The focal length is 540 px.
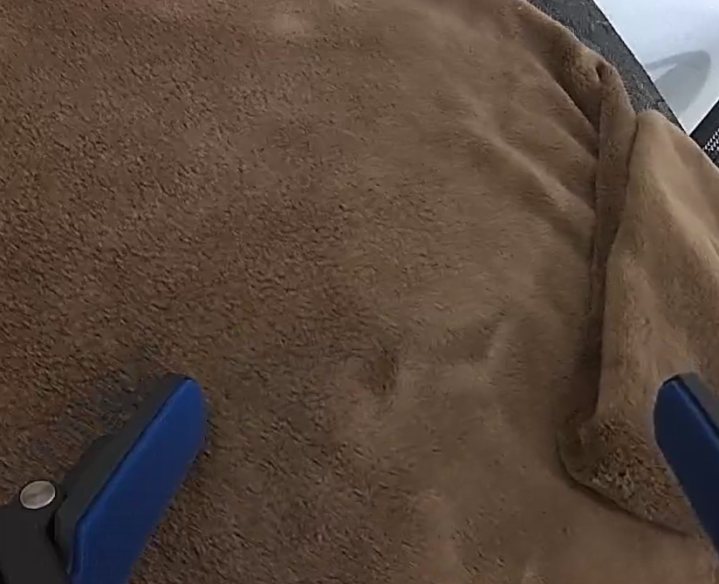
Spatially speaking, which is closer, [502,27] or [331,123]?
[331,123]

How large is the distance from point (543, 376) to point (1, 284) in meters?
0.17

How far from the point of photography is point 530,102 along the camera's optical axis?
9.76 inches

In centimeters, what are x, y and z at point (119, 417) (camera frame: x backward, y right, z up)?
(-11.6, -5.7, -3.1)

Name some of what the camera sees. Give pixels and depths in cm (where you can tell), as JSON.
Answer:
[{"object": "brown fleece garment", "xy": [266, 239], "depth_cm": 15.4}, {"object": "sleeve", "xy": [685, 292]}]

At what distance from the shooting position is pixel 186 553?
0.362ft

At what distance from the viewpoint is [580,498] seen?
163 millimetres

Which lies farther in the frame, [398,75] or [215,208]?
[398,75]

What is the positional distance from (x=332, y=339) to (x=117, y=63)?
11.1 cm

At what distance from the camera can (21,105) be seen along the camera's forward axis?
0.426 feet

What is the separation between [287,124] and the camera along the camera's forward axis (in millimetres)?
173

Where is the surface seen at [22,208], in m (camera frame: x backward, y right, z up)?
(-0.121, -0.090, 0.019)

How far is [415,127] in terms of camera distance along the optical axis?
0.20 metres

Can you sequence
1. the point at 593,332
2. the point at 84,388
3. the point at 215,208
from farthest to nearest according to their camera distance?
1. the point at 593,332
2. the point at 215,208
3. the point at 84,388

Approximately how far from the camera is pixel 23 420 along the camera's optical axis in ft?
0.34

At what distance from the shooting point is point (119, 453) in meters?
0.08

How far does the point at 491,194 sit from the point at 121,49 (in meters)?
0.15

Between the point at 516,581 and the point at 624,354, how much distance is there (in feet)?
0.27
